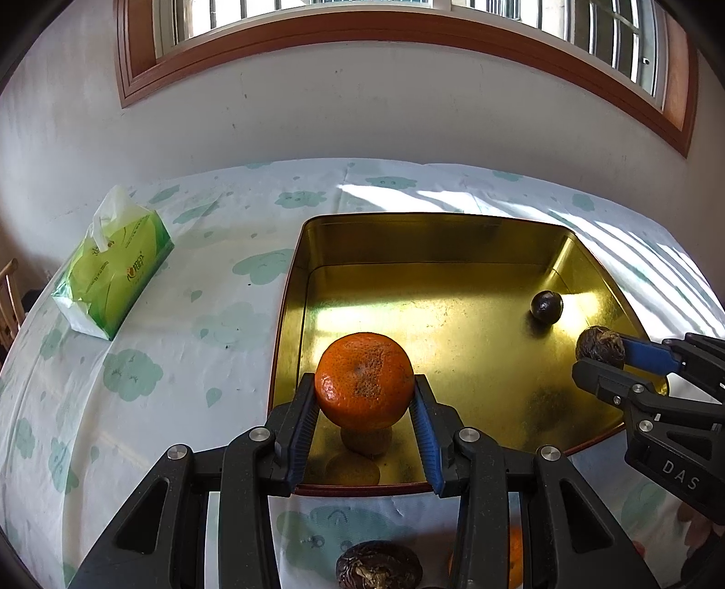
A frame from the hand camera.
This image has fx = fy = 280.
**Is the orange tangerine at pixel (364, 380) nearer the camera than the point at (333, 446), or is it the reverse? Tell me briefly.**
The orange tangerine at pixel (364, 380).

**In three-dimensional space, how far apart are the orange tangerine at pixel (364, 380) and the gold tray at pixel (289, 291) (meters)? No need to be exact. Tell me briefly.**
approx 0.07 m

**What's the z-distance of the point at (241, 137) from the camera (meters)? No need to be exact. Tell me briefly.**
About 0.51 m from the camera.

